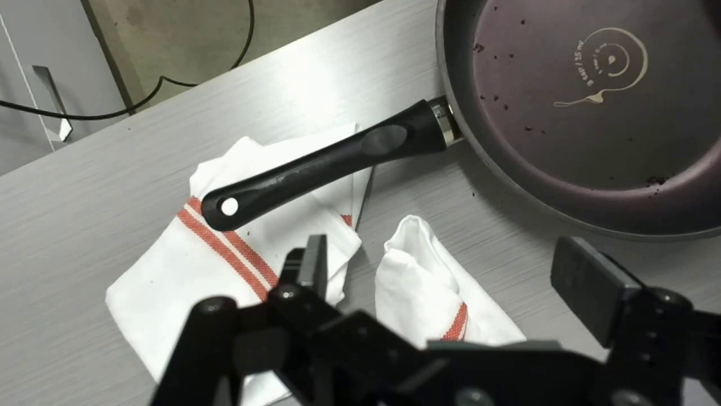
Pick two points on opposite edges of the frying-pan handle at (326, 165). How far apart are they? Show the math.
True span ≈ 19.4 cm
Endpoints: (202, 212), (453, 117)
Span in pixels = √((453 − 202)² + (212 − 117)²) = 268 px
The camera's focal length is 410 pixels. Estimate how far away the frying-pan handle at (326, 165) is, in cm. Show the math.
Depth = focal length × true span / span in pixels = 410 × 19.4 / 268 = 29.7 cm
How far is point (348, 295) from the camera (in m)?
0.356
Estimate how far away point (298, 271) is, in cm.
13.6
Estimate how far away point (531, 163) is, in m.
0.358
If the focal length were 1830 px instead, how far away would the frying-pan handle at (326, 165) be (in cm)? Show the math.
Depth = focal length × true span / span in pixels = 1830 × 19.4 / 268 = 132.5 cm
